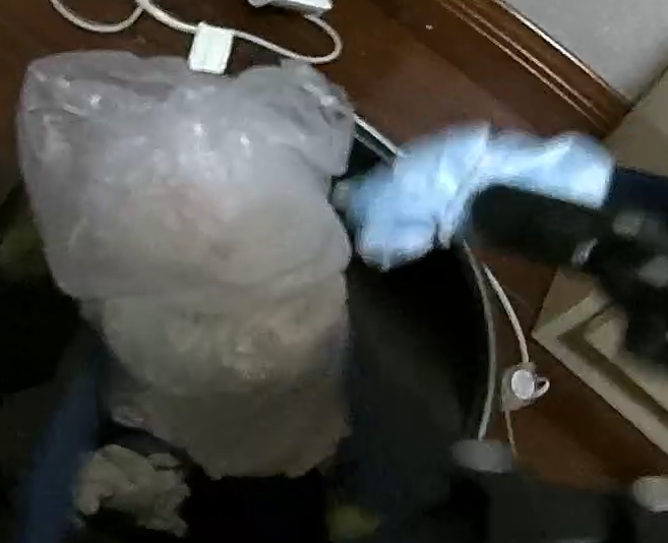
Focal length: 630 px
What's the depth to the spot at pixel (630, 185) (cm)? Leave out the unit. 18.0
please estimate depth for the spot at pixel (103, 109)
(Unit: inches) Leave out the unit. 4.5
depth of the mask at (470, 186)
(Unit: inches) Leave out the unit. 6.5
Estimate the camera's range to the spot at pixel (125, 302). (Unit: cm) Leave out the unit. 10.4
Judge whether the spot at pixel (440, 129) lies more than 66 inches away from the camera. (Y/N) N
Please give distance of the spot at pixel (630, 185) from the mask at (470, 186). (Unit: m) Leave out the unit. 0.060
